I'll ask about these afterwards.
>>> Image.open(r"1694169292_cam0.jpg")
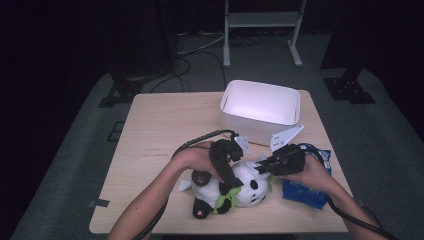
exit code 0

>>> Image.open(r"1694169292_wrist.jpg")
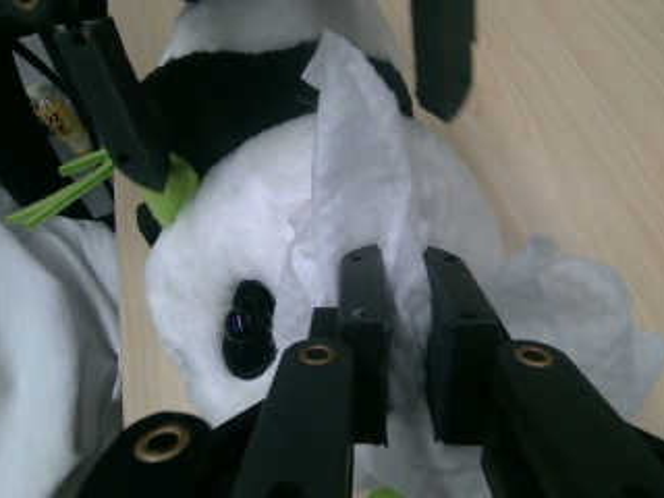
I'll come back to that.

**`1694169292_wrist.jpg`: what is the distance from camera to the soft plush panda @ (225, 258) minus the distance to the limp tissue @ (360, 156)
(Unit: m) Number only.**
0.039

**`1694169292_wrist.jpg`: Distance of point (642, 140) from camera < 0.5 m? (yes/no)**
Yes.

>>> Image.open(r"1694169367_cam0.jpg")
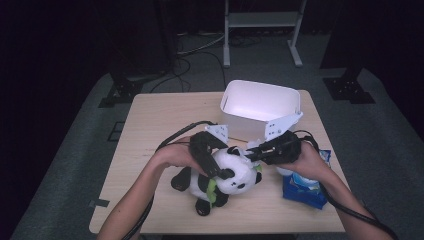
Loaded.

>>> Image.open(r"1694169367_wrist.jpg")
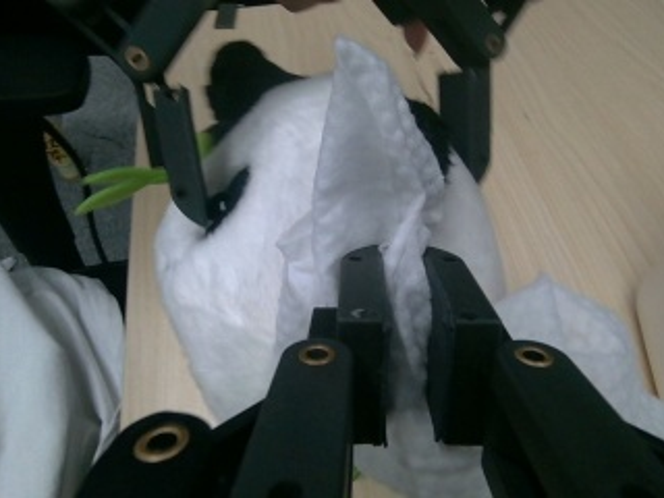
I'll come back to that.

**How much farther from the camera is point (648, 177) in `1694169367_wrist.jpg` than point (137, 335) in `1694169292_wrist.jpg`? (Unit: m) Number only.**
0.115

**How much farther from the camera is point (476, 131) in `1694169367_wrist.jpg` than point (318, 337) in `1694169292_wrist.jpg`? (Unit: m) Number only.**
0.080

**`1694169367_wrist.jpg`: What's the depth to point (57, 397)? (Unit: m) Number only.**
0.335

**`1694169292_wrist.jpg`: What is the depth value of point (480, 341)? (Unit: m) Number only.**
0.068

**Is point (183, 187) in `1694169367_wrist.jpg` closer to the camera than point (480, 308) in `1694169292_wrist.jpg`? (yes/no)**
No.

